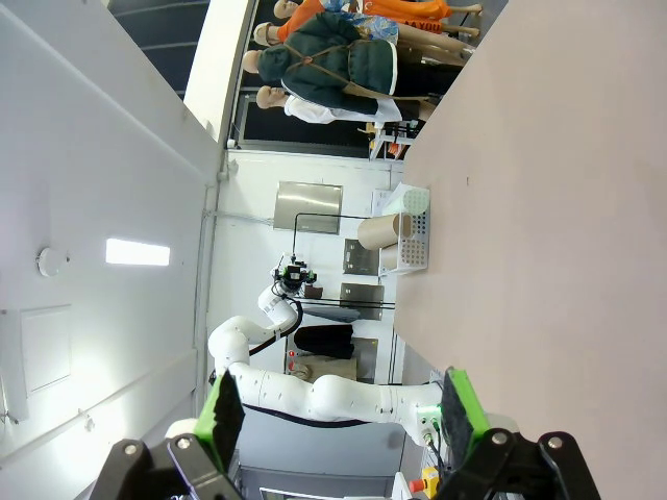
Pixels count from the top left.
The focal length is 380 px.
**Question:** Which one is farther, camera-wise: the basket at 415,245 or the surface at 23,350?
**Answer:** The surface at 23,350

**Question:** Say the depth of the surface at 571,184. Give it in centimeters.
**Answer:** About 32.8 centimeters

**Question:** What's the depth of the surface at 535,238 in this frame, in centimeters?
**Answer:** About 40.1 centimeters

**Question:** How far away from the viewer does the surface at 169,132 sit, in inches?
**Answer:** About 114.3 inches

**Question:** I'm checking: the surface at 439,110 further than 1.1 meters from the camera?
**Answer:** No

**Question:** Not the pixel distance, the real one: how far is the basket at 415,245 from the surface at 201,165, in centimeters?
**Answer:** About 353.5 centimeters

